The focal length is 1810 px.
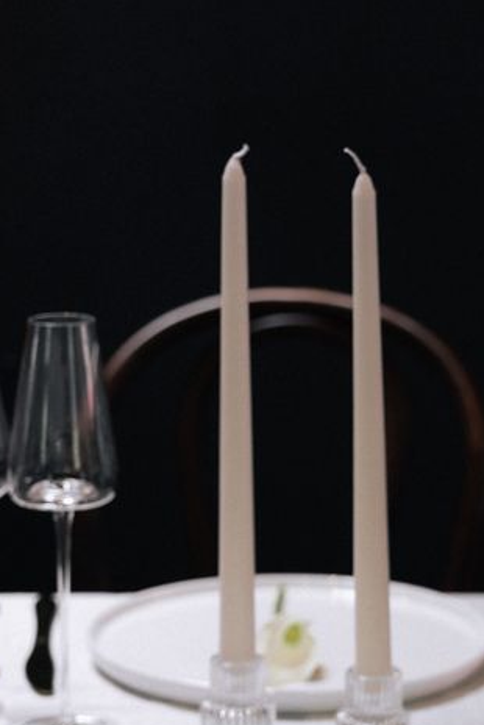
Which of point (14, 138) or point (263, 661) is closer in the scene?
point (263, 661)

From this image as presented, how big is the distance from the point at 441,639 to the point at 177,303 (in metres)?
1.76

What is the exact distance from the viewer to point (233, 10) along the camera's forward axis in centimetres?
314

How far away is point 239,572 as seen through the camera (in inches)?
48.4

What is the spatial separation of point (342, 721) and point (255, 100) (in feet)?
6.83

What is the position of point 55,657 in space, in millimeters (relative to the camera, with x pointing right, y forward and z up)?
(-154, 1495, -243)

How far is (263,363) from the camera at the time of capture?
323cm

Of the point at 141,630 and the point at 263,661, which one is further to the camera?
the point at 141,630

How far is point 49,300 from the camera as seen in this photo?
10.6ft

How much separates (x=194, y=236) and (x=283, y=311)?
40.0 inches

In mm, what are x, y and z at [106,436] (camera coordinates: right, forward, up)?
(-99, 1335, -55)

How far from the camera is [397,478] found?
2118 millimetres

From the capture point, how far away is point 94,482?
4.35ft

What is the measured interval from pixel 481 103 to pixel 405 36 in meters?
0.18

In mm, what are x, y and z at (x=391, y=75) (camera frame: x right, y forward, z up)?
(259, 3145, 496)

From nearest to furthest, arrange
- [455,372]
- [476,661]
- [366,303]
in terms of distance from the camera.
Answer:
[366,303], [476,661], [455,372]

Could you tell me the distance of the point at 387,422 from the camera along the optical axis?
2.13 metres

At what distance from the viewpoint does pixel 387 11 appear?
3129 mm

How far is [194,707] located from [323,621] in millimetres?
208

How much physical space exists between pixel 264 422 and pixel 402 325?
116 centimetres

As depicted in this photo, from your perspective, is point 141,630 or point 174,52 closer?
point 141,630

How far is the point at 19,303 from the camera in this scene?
10.6 ft

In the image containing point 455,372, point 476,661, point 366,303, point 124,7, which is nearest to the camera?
point 366,303
